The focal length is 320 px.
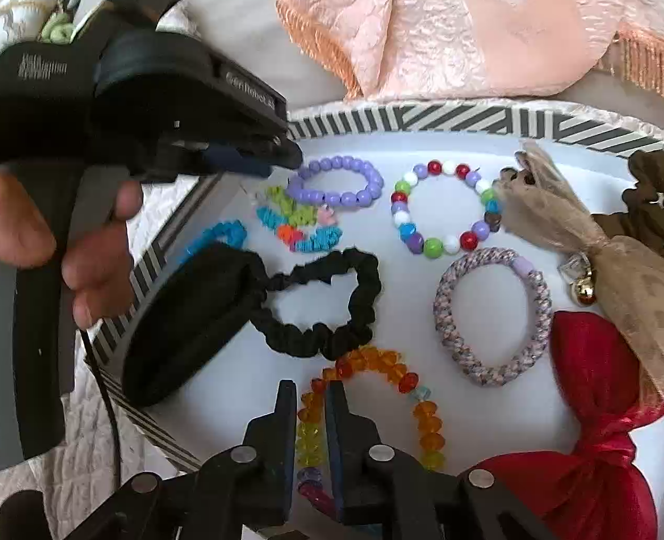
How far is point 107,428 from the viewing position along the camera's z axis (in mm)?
166

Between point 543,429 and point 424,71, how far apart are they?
0.970ft

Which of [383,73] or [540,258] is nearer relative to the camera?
[540,258]

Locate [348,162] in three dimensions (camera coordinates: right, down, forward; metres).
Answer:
(0.012, -0.076, 0.219)

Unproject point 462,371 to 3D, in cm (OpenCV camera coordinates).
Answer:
(5.2, 3.9, 11.6)

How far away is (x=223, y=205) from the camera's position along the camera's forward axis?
0.256m

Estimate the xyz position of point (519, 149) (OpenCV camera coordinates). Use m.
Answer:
(0.116, -0.078, 0.166)

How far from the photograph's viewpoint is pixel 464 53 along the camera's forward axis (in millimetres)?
219

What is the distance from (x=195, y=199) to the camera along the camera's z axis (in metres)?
0.234

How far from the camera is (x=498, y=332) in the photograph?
11.9 centimetres

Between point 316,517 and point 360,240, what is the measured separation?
0.453 feet

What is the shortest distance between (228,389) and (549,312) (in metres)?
0.156

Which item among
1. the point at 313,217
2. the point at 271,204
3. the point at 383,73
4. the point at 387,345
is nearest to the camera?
the point at 387,345

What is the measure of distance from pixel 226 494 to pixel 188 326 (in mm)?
112

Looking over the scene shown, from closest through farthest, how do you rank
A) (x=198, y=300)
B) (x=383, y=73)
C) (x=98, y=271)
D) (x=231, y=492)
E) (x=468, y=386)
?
1. (x=231, y=492)
2. (x=98, y=271)
3. (x=468, y=386)
4. (x=198, y=300)
5. (x=383, y=73)

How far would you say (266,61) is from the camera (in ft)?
1.201

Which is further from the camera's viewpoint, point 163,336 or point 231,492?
point 163,336

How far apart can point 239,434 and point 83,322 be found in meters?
0.089

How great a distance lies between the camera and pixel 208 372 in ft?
0.533

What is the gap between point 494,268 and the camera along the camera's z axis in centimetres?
13.7

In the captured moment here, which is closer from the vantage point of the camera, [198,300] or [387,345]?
[387,345]

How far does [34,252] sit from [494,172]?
0.218 meters

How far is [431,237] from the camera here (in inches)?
6.33
